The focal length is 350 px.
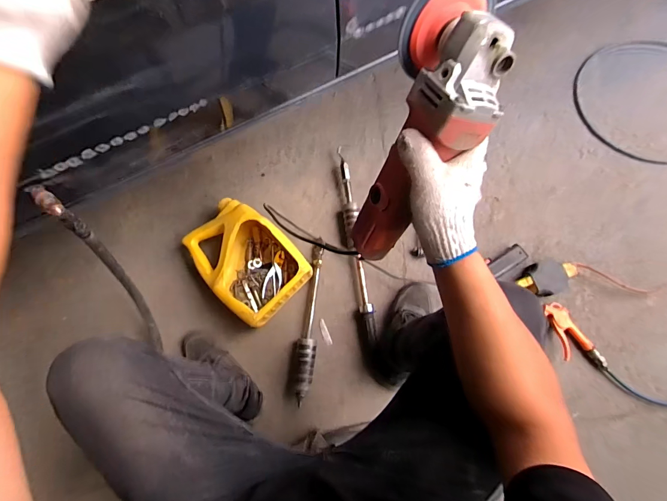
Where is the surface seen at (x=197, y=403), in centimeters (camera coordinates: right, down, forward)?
(-18.4, 20.8, 47.9)

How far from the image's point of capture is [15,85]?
270mm

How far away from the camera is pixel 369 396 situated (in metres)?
0.840

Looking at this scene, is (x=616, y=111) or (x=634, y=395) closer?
(x=634, y=395)

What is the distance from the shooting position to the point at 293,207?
3.157ft

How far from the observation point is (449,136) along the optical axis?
0.303 metres

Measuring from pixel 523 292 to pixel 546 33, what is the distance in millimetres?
928

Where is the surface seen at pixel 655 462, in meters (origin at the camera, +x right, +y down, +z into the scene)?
(0.711, 0.468, 0.778)

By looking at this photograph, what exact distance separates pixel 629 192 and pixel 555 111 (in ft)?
0.980

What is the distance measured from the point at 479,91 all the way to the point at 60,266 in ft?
3.351

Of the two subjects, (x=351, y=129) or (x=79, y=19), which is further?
(x=351, y=129)

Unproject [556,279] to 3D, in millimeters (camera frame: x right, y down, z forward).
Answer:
(551, 72, 870)

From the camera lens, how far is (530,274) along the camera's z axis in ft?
2.916

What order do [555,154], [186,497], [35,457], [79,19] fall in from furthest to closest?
[555,154] > [35,457] > [186,497] > [79,19]

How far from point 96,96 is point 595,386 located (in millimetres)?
1120

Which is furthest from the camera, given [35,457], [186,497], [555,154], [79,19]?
[555,154]

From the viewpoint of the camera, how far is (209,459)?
452mm

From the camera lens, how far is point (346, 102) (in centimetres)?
102.3

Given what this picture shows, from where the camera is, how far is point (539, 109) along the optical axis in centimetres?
101.3

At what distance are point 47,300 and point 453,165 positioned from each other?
1.001 m

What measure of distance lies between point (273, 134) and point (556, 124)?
0.813 m

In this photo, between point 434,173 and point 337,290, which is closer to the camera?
point 434,173

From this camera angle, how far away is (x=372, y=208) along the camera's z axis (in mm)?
392
